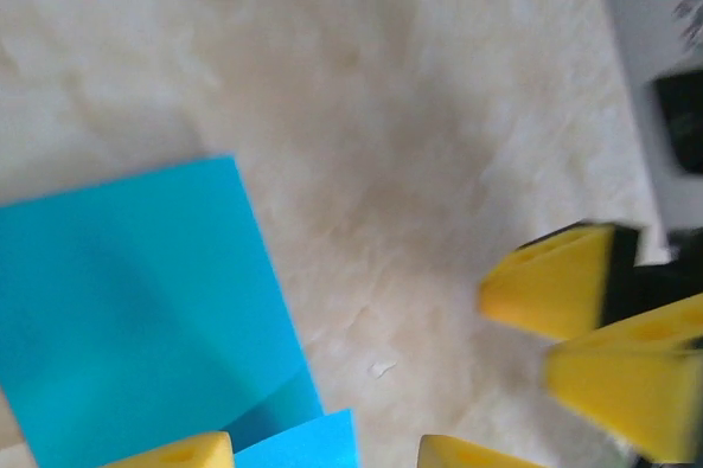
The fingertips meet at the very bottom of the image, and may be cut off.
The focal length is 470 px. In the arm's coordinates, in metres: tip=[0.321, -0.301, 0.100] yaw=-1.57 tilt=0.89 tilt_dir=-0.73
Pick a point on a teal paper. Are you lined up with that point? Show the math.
Teal paper: at (122, 303)
Spot straight below the gripper: (167, 416)
Offset right in the picture ≈ -0.018 m
Offset up in the picture ≈ 0.038 m
Picture right, in the arm's axes = (cos(yaw), sin(yaw)) = (cos(-1.57), sin(-1.57)) = (0.001, -1.000)
Picture up, in the arm's axes = (-sin(yaw), cos(yaw)) = (1.000, 0.001)
Move = offset right * picture right + offset up * picture up = -0.018 * (0.001, -1.000) + 0.038 * (1.000, 0.001) = (0.038, 0.018) m
New position = tip + move = (0.321, -0.301) + (0.038, 0.018) = (0.359, -0.283) m
Distance to move = sqrt(0.038^2 + 0.018^2) = 0.042 m
Lined up (within 0.02 m)? 0.042 >= 0.02, so no
